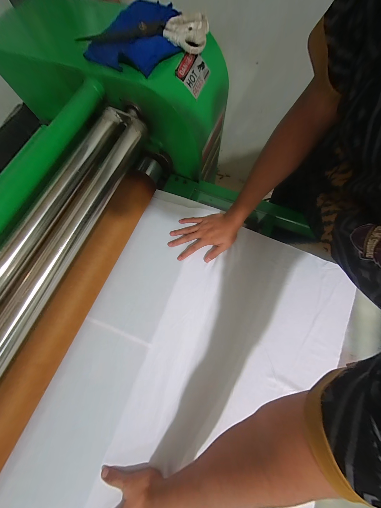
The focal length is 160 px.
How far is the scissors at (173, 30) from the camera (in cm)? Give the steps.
Edge pixels: (77, 38), (206, 38)
Physical size parallel to the image plane ≈ 29.4 cm
Size in the image = 206 - 77 = 129 px
Distance = focal length · physical size / size in the image = 160 · 29.4 / 129 = 36.5 cm
